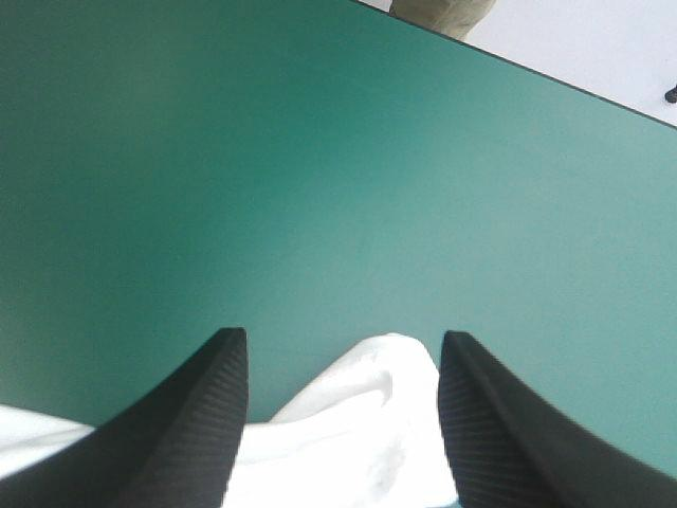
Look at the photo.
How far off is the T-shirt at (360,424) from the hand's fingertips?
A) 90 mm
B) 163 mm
B
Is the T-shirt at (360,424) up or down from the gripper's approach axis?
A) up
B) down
B
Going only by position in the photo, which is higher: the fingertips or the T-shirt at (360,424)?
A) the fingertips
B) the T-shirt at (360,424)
A
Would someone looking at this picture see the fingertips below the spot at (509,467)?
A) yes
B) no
B
